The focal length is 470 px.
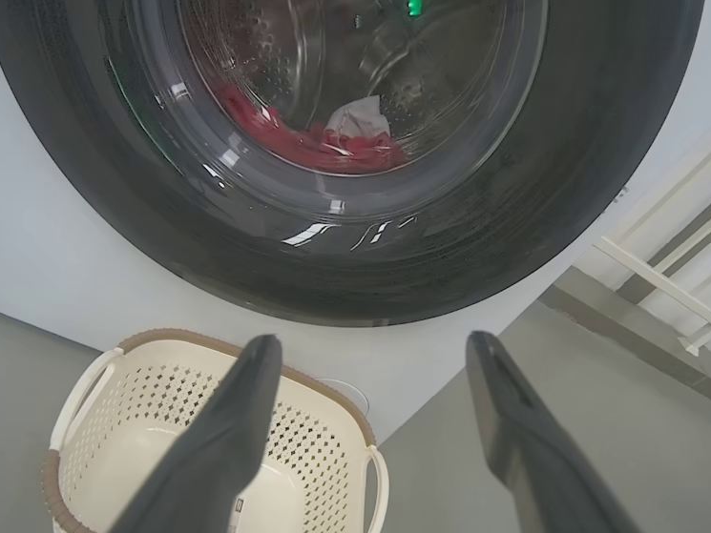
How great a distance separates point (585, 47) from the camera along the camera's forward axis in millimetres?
324

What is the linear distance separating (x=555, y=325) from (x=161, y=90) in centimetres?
129.7

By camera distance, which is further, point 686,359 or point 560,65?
point 686,359

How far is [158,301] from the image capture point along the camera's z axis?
514 mm

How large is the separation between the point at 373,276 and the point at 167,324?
26.4cm

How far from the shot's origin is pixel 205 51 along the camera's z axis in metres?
0.440

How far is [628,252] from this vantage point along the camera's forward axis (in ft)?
4.931

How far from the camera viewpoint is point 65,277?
1.652 ft

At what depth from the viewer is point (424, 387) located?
57.3 cm

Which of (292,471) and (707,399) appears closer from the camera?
(292,471)

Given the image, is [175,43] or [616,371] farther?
[616,371]

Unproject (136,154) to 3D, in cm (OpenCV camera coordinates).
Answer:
(-17.8, -9.0, 39.0)

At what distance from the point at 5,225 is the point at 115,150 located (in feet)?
0.610

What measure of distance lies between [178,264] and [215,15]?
227mm

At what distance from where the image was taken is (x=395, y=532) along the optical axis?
23.94 inches

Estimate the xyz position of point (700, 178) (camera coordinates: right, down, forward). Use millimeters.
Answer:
(1048, -268, 1361)

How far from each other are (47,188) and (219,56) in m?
0.203

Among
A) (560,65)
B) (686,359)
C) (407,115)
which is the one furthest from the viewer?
(686,359)

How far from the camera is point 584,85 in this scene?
0.334 meters

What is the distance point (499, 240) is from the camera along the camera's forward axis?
38.9 cm

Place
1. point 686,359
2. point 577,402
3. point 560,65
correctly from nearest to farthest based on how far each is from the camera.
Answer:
point 560,65 < point 577,402 < point 686,359

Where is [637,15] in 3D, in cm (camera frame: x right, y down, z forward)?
(18.5, -16.5, 30.3)

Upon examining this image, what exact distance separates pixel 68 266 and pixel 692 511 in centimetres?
134.6
